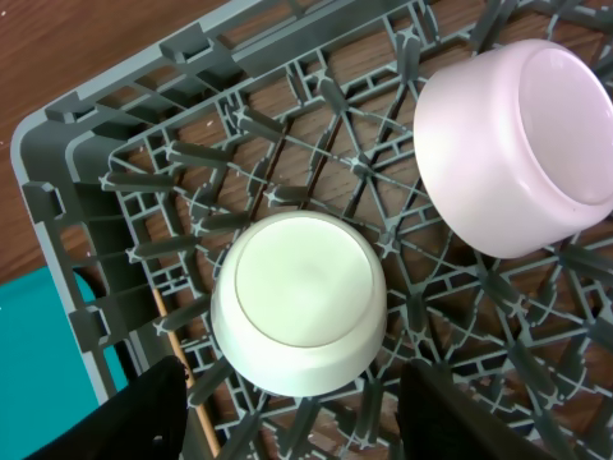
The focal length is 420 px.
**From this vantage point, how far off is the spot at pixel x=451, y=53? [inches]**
11.8

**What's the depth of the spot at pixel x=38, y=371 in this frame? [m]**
0.409

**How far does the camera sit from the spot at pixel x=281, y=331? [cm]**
22.7

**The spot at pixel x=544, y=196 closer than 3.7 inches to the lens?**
no

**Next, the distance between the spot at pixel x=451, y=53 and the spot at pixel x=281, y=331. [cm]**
22.9

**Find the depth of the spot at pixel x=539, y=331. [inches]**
11.6

